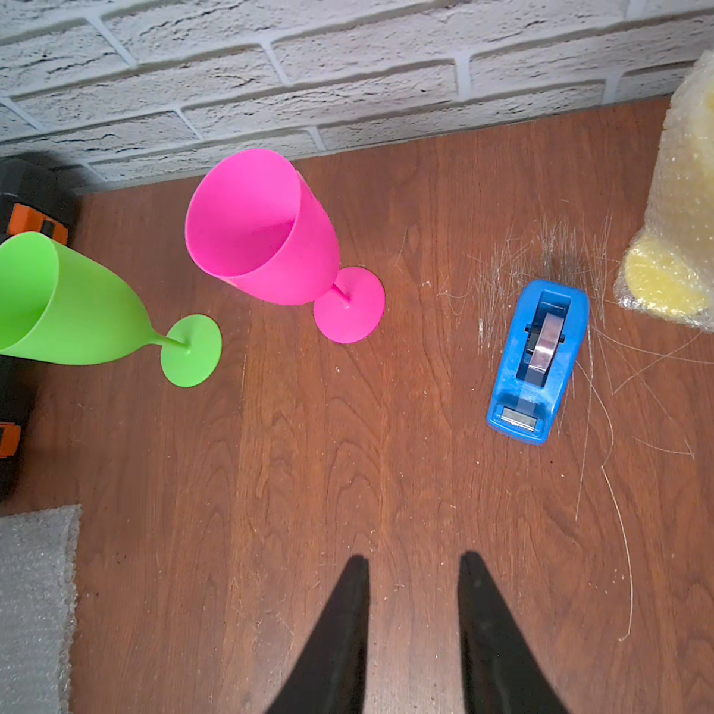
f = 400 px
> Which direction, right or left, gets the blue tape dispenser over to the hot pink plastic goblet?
left
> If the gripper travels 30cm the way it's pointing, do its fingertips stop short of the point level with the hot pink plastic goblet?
nope
